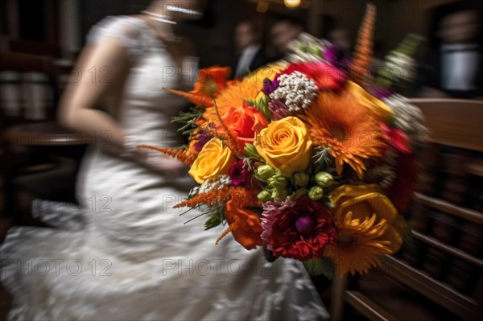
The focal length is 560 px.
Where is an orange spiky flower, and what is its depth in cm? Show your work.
Location: (344, 130)
Endpoints: (316, 99), (369, 158)
Span in the image = √((369 - 316)² + (158 - 99)²) = 79 px
True span ≈ 11.7 cm
Depth = focal length × true span / span in the image = 560 × 11.7 / 79 = 82.9 cm
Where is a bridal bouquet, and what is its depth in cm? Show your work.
Location: (303, 156)
Endpoints: (180, 115), (412, 192)
Span in the image = √((412 - 180)² + (192 - 115)²) = 244 px
True span ≈ 36.6 cm
Depth = focal length × true span / span in the image = 560 × 36.6 / 244 = 84.0 cm
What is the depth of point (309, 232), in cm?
80.8
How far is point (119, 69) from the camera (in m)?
1.184
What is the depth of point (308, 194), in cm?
82.1
